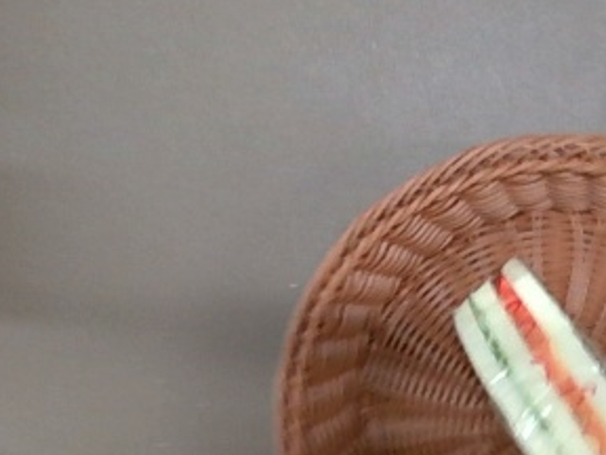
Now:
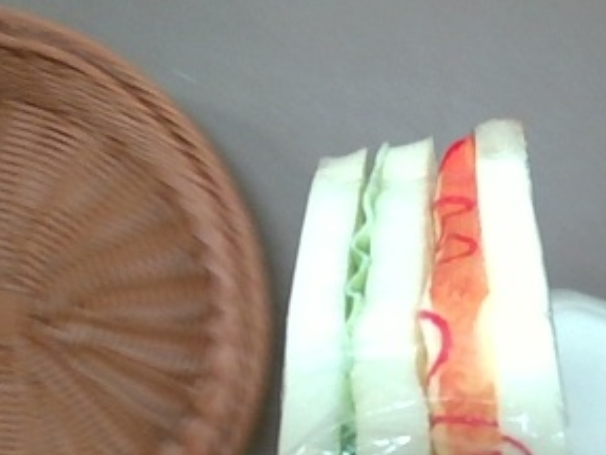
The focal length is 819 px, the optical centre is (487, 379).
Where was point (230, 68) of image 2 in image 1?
out of view
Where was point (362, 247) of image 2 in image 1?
out of view
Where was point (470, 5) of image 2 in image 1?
out of view
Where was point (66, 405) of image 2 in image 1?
out of view
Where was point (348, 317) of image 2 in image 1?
out of view
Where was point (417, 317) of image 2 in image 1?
out of view
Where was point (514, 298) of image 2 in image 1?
out of view
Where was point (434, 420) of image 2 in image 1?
out of view
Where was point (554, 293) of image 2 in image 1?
out of view
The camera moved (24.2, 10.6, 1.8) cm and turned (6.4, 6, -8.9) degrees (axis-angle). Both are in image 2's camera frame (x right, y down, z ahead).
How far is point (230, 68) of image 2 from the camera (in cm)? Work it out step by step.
Same point in image 1: out of view, so can't triangulate
Depth ≈ 43.6 cm
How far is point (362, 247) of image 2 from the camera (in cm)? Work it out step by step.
Same point in image 1: out of view, so can't triangulate
Depth ≈ 15.3 cm
